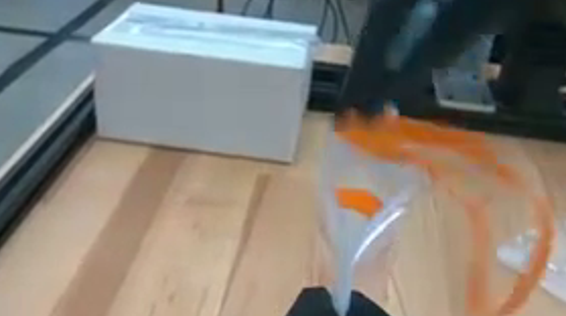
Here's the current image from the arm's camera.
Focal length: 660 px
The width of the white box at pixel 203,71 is 15.6 centimeters.
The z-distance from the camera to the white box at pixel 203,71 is 47.9 centimeters.
